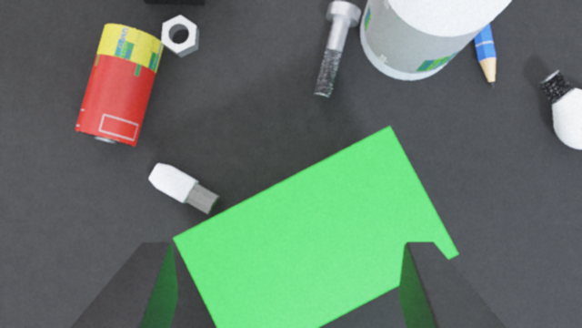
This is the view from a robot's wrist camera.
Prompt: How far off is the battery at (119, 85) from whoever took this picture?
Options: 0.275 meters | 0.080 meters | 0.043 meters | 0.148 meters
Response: 0.275 meters

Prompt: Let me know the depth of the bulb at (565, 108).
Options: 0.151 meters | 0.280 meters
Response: 0.280 meters

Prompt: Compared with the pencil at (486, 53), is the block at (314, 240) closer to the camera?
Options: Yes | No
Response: Yes

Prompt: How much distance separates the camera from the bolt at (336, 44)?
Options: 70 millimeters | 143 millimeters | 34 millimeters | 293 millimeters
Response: 293 millimeters

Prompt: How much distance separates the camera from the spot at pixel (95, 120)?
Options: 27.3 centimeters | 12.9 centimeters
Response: 27.3 centimeters

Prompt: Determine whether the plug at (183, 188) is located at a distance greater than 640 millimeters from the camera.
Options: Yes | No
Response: No

